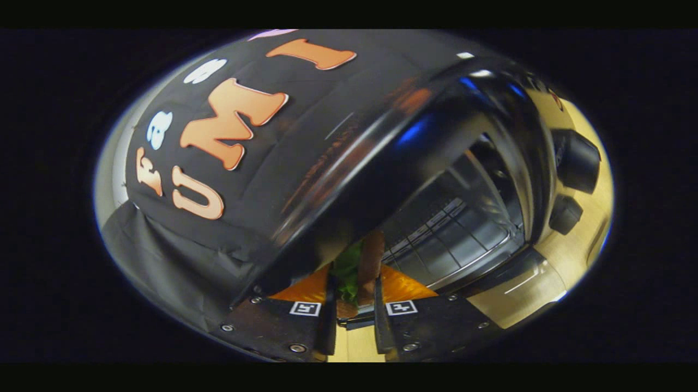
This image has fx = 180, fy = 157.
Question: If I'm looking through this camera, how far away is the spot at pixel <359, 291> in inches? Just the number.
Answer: 4.0

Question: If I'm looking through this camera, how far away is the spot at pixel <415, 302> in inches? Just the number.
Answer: 2.7

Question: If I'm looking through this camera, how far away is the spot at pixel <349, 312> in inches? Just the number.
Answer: 4.1

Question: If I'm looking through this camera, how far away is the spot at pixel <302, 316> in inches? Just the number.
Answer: 2.4

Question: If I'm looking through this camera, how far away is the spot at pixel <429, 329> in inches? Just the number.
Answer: 1.9

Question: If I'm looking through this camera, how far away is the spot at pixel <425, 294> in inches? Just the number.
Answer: 3.2

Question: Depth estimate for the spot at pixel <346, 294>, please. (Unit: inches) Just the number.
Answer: 4.0

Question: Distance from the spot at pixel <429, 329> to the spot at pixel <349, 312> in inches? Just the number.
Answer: 2.8

